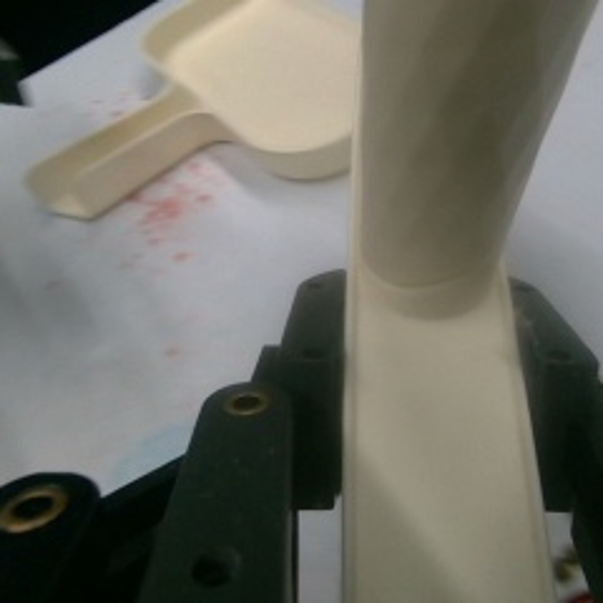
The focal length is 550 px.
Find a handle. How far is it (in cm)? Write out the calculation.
Location: (104, 167)
Edge pixels: (45, 203), (203, 111)
Size in the image = sqrt((203 - 45)^2 + (203 - 111)^2) = 183 px
True size ≈ 8.4 cm
Distance from the camera = focal length * true size / size in the image = 550 * 8.4 / 183 = 25.2 cm
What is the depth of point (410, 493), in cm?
7.3
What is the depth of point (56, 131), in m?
0.296
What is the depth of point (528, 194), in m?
0.207
